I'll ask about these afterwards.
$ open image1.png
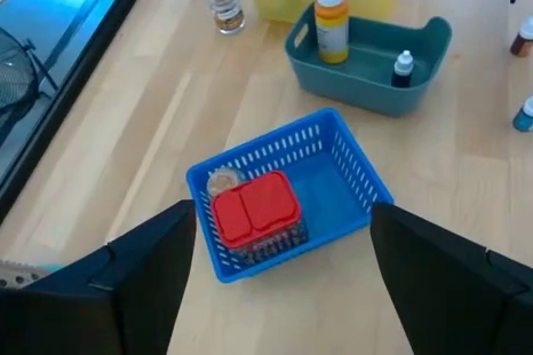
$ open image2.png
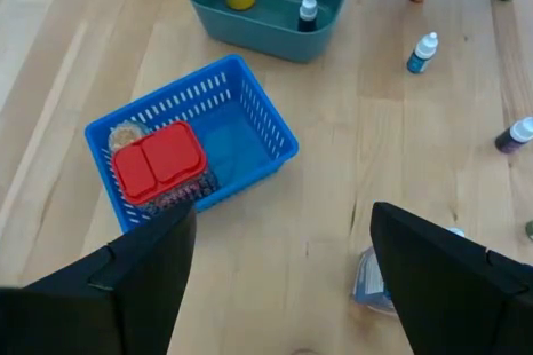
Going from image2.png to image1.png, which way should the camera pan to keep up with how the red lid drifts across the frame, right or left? Right.
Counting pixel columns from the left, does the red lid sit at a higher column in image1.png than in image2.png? Yes.
